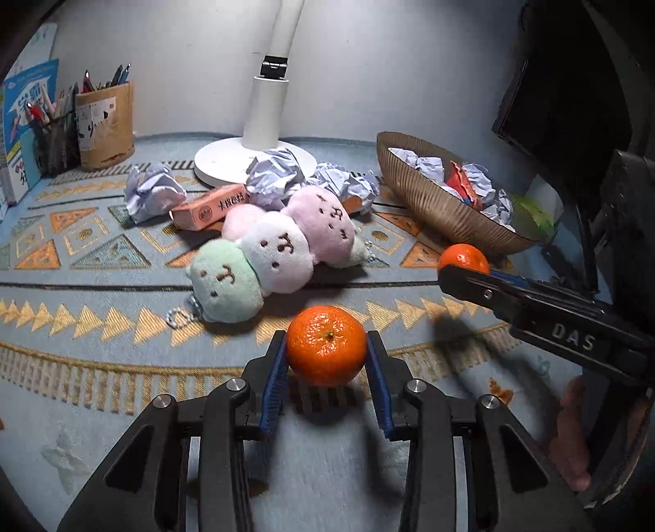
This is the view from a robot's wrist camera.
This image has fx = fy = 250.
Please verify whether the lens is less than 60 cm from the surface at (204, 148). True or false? true
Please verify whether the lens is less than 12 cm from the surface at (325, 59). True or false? false
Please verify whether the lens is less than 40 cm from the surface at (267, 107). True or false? true
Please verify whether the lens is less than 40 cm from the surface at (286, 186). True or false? true
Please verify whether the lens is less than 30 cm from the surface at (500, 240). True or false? true
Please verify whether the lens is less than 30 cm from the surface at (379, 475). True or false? true
